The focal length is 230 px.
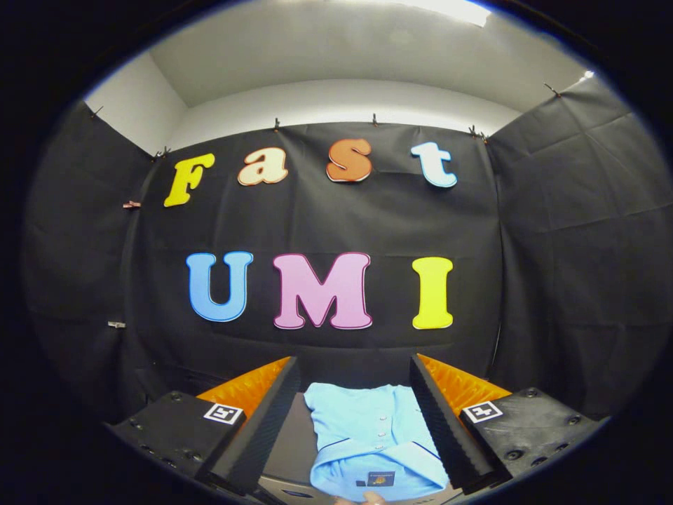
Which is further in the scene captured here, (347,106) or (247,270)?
(347,106)

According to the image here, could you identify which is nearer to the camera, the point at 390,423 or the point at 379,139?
the point at 390,423

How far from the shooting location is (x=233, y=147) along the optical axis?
1.009 metres

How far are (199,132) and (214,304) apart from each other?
6.149 ft

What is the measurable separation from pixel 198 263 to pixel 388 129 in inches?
45.17

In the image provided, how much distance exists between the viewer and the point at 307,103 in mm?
1543

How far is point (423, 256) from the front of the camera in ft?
2.693

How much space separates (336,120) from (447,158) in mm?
630

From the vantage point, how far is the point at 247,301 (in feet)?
2.622

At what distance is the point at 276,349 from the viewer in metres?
0.750

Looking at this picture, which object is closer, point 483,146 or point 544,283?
point 544,283

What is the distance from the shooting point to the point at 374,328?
0.758 meters

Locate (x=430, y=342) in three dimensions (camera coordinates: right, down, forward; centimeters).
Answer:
(33.8, 37.9, 73.2)

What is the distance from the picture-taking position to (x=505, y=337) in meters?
0.682

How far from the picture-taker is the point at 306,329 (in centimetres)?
76.7

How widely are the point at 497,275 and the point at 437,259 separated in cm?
29.7

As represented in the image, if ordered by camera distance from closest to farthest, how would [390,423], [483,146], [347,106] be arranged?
[390,423] < [483,146] < [347,106]

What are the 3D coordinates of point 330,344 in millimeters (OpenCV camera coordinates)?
(-27, 371, 749)

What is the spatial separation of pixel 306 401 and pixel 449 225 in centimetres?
85.4

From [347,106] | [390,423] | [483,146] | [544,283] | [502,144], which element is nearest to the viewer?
[390,423]

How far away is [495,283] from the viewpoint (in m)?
0.779

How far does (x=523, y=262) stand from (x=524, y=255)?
34 millimetres

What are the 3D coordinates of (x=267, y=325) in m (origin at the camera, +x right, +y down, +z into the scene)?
(-0.257, 0.299, 0.774)
